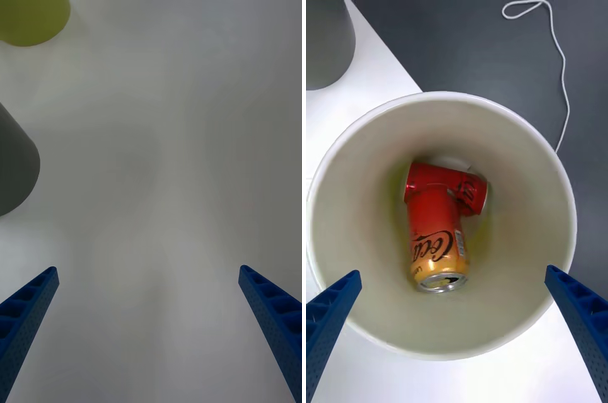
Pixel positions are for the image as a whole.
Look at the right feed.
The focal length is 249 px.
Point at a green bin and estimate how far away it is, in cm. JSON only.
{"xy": [520, 190], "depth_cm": 27.6}
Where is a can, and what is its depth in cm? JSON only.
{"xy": [438, 242], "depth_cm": 29.4}
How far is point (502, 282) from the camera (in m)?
0.262
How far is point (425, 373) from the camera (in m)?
0.428
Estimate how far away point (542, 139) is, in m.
0.186
